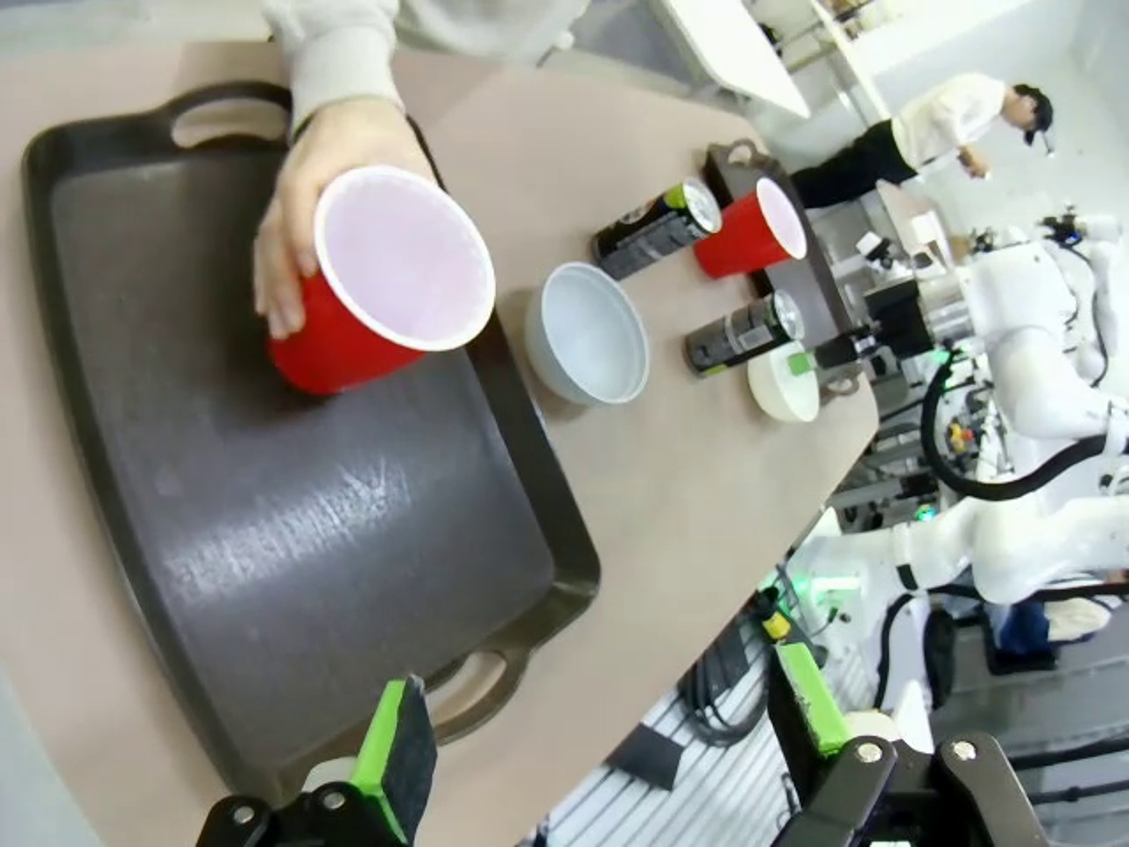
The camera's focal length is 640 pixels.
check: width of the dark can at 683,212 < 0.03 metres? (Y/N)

N

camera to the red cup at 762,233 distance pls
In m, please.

0.651 metres

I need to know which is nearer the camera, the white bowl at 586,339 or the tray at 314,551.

the tray

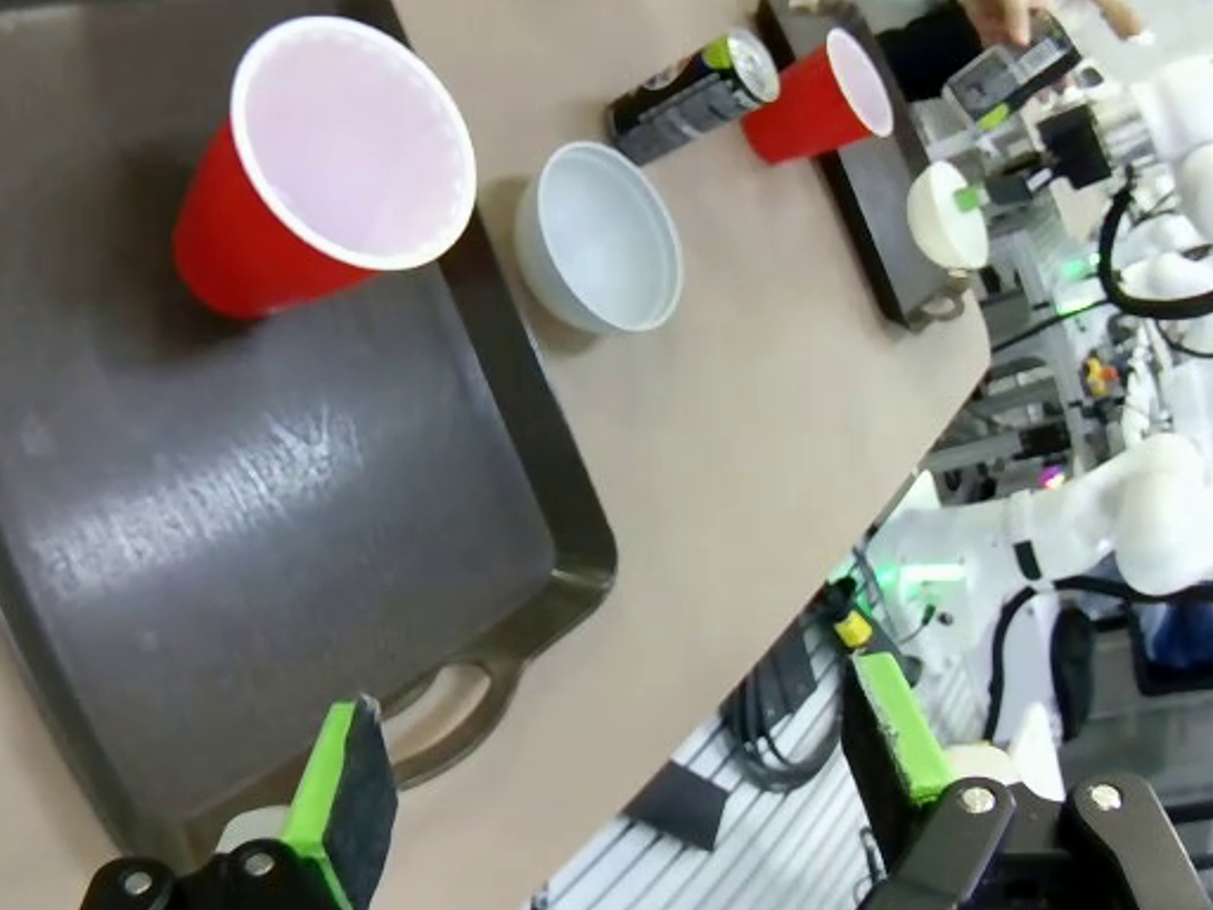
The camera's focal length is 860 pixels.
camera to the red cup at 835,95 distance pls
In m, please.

0.647 metres

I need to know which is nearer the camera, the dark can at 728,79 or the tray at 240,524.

the tray

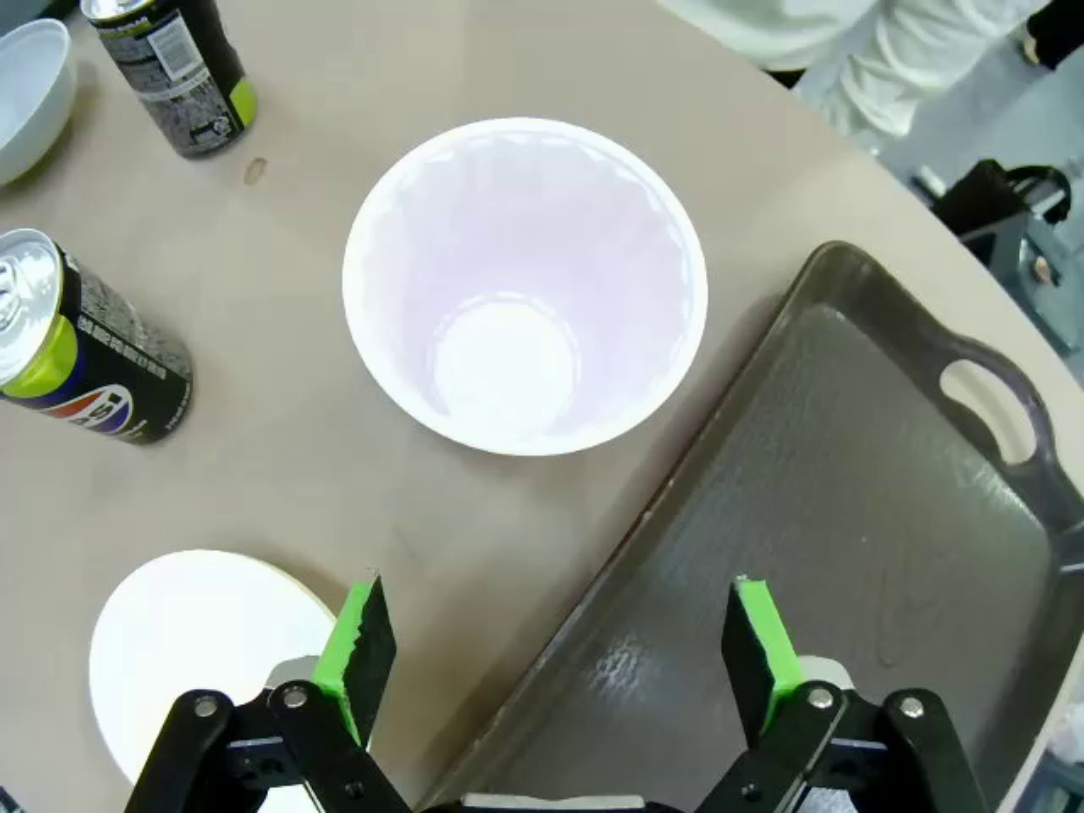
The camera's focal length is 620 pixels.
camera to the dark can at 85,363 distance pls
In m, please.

0.152 metres

